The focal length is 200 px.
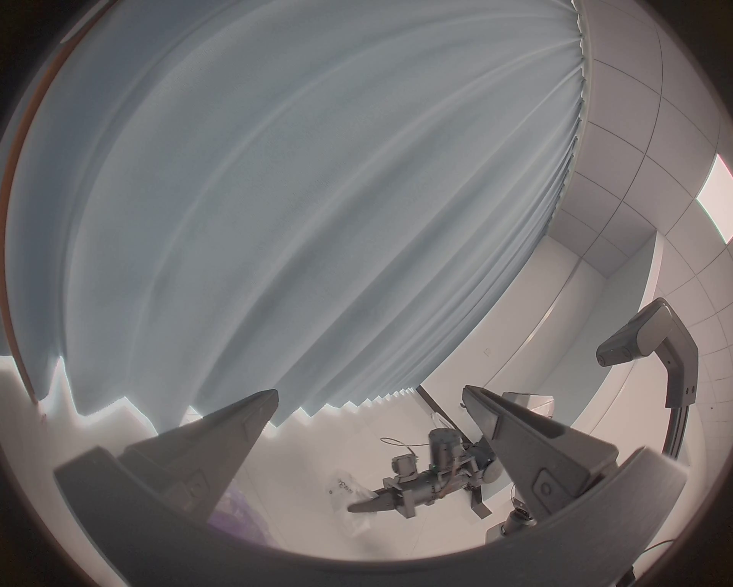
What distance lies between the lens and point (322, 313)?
1.178 ft

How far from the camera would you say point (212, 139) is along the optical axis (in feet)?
0.487

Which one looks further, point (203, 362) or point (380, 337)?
point (380, 337)

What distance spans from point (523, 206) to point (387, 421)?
156.1 centimetres

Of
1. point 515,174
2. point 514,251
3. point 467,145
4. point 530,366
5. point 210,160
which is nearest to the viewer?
point 210,160

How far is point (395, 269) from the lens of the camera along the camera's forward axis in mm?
520

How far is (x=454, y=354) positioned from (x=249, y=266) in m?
2.648

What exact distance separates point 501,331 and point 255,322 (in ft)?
8.799

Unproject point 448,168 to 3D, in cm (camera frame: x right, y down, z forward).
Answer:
(16.3, -25.4, 33.8)

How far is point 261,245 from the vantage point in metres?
0.211

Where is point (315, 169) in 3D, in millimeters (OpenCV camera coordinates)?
(-61, -148, 205)

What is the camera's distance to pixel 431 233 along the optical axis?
0.501m

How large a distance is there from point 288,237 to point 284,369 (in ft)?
0.944

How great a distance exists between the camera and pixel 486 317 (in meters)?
2.314

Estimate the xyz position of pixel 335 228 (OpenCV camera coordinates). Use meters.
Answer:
(-0.056, -0.119, 0.341)

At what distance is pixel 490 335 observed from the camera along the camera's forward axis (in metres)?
2.241

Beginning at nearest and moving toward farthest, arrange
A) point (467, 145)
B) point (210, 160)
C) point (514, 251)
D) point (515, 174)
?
point (210, 160), point (467, 145), point (515, 174), point (514, 251)

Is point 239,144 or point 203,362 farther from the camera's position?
point 203,362

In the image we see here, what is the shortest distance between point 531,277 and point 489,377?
141.5 centimetres

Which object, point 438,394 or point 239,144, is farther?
point 438,394

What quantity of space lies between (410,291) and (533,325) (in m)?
2.481

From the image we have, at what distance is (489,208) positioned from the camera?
516 millimetres

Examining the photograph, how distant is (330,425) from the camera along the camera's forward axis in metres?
0.850
